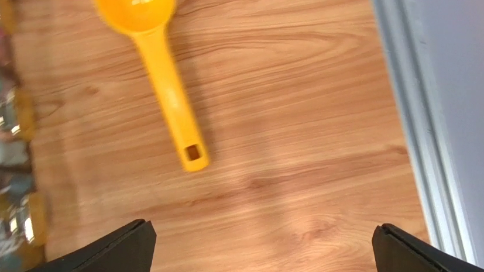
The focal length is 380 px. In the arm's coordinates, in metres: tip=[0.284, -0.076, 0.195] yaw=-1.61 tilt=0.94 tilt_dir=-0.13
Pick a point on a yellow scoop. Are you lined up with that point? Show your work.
Yellow scoop: at (136, 0)
Spot straight below the gripper: (238, 218)
Gap right in the image ≈ -0.084 m
Gap up in the image ≈ 0.173 m
Image right, in the arm's axes = (cos(yaw), sin(yaw)) = (cos(-1.61), sin(-1.61)) = (-0.039, -0.999)
Image up, in the arm's axes = (-sin(yaw), cos(yaw)) = (0.999, -0.039)
Move = gap right × image right + gap up × image up = -0.084 × (-0.039, -0.999) + 0.173 × (0.999, -0.039) = (0.176, 0.077) m
Goal = tip + move = (0.284, -0.076) + (0.176, 0.077) = (0.460, 0.001) m
Length of the move = √(0.176² + 0.077²) = 0.192 m
Lined up (within 0.02 m)? 0.192 ≥ 0.02, so no
